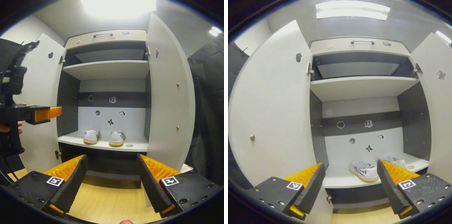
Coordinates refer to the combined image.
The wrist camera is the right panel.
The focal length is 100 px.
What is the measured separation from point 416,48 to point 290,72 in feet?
1.861

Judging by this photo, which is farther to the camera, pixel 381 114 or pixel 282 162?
pixel 381 114

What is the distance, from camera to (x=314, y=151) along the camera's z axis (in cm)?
37.1

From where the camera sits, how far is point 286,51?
0.592ft

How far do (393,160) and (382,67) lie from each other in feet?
2.031

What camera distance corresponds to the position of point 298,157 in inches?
8.94

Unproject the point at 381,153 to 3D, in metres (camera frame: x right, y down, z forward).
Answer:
(0.275, 0.321, 0.583)

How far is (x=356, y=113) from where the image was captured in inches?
24.81

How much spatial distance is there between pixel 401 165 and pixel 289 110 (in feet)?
1.534

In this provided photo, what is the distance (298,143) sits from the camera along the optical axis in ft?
0.797

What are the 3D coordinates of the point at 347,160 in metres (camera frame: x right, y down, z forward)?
(0.044, 0.365, 0.584)

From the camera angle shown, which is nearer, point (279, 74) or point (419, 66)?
point (279, 74)

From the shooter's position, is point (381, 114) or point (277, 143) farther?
point (381, 114)

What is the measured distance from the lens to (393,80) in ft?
1.251

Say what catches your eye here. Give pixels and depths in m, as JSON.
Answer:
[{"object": "shoe cabinet", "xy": [360, 47], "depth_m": 0.388}, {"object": "back wall", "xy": [360, 149], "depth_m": 0.594}]

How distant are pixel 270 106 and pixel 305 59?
0.883 feet

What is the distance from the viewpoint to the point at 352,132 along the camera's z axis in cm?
61.3

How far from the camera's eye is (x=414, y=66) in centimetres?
35.3
